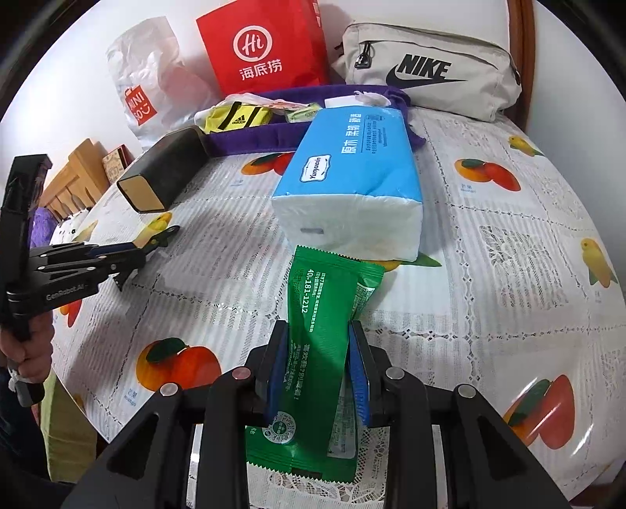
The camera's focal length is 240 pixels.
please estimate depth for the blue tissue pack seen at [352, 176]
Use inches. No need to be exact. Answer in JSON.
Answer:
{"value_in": 5}
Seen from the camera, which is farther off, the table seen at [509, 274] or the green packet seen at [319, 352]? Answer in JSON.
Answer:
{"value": "table"}
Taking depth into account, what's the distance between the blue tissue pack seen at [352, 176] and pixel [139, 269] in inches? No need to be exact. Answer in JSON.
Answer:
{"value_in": 9}
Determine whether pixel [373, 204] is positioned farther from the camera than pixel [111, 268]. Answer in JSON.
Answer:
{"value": false}
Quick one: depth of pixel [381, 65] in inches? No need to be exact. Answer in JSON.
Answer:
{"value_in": 12}
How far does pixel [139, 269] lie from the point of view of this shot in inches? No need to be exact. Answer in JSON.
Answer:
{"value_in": 8}
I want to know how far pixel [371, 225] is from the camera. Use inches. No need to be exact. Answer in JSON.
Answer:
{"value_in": 5}
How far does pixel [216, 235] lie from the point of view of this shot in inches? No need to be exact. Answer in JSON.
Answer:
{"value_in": 8}
